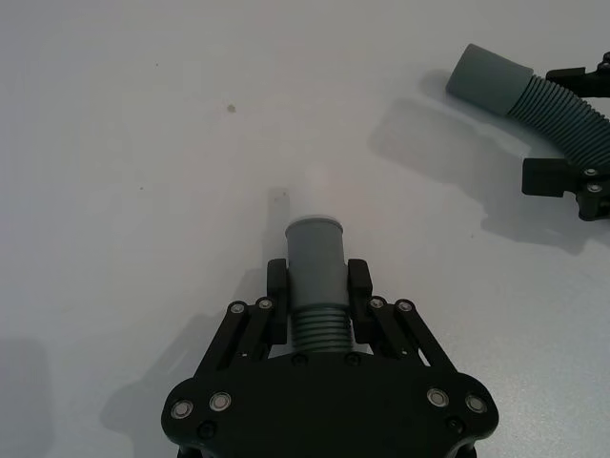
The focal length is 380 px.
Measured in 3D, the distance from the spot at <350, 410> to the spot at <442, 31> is 27.9 centimeters.
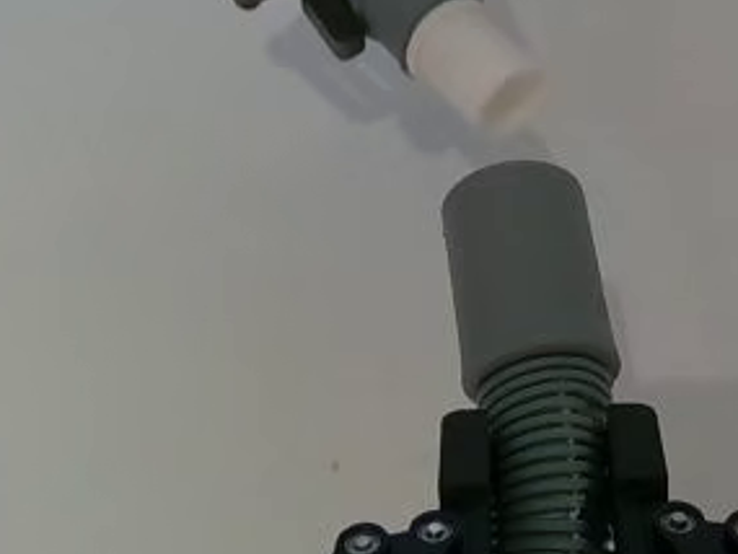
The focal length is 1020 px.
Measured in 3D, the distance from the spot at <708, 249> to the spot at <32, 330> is 21.9 centimeters.
